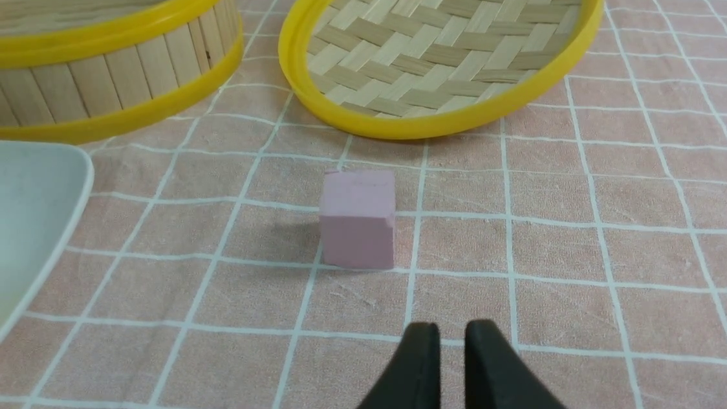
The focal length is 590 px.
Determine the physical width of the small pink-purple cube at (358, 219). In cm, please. 3.4
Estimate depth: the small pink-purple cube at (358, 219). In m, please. 0.262
